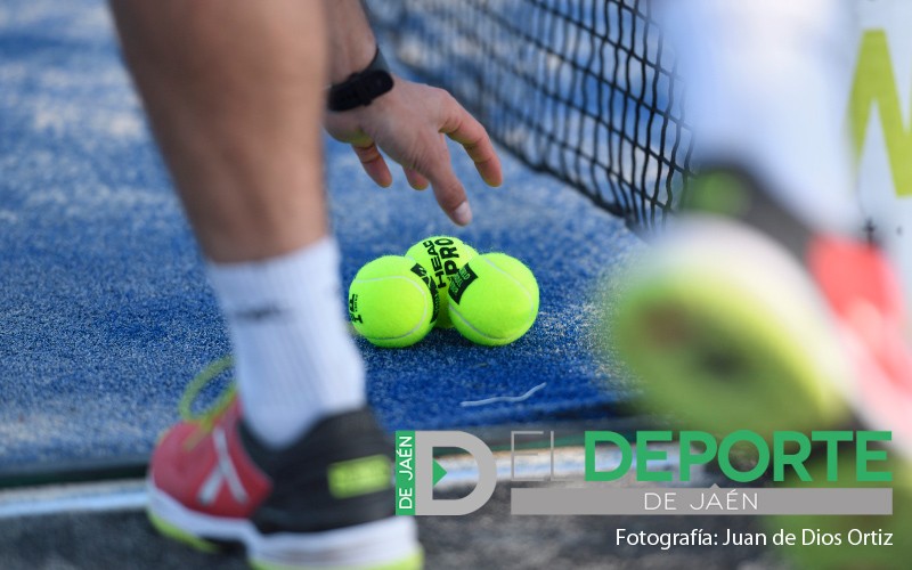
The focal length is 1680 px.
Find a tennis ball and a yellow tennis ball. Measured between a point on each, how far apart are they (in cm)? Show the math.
Tennis ball: pixel (441, 266), depth ≈ 127.5 cm
Yellow tennis ball: pixel (393, 301), depth ≈ 121.1 cm
Gap across the image ≈ 4.3 cm
Depth gap = 127.5 - 121.1 = 6.4 cm
Total distance = √(gap across the image² + depth gap²) = √(4.3² + 6.4²) = 7.7 cm
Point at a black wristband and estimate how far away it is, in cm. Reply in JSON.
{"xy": [361, 86], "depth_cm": 113.3}
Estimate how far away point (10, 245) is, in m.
1.49
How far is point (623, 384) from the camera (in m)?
1.14
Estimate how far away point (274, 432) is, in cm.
93.2
